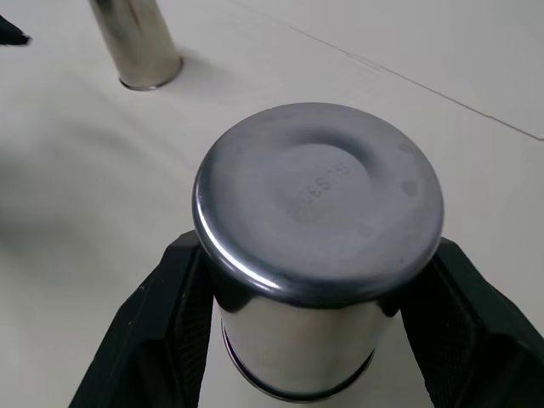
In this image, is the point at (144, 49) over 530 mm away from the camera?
No
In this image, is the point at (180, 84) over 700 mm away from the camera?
No
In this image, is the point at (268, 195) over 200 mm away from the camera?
No
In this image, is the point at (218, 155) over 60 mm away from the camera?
Yes
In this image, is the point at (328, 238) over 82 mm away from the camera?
No
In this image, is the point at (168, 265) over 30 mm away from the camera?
Yes
